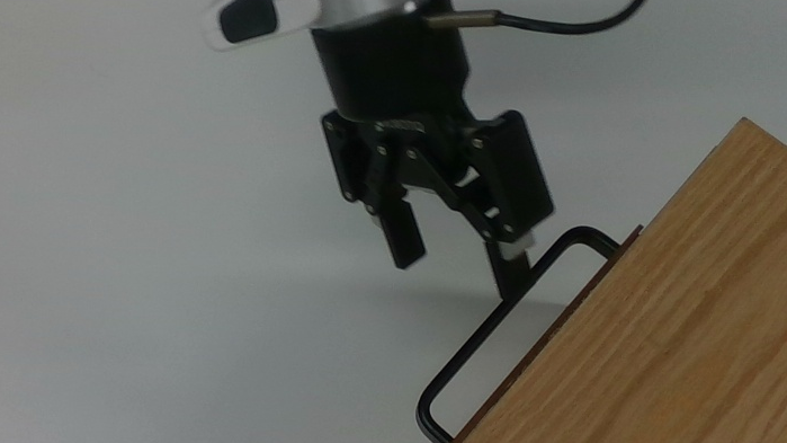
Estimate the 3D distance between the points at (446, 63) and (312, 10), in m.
0.073
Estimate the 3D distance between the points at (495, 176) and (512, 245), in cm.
4.8
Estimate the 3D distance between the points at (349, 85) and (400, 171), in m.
0.071
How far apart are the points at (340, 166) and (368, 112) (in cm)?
9.7
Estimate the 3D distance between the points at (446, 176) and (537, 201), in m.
0.048
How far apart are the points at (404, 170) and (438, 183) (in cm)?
3.4
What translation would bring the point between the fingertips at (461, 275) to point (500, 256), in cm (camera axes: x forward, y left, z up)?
-5.3, -1.2, 1.3
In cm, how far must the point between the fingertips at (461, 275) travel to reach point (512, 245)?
6.5
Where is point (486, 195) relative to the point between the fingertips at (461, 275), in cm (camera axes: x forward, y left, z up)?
-4.8, -0.6, 4.5
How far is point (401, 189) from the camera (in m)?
0.601
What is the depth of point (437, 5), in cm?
50.0
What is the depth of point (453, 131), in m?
0.509
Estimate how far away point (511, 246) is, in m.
0.522
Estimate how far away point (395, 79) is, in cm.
49.8
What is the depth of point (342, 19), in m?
0.499
